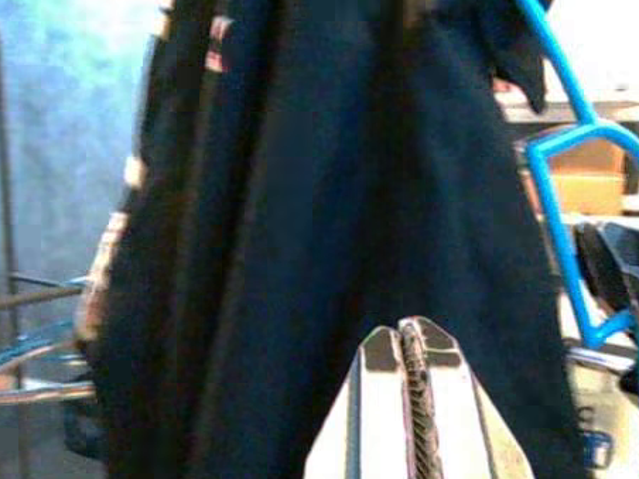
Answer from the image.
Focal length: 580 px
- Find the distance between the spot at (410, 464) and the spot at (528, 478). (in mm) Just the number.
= 15
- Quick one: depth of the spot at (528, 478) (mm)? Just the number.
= 71
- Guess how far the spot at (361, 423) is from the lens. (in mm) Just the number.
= 78
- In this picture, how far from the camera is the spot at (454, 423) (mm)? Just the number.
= 75
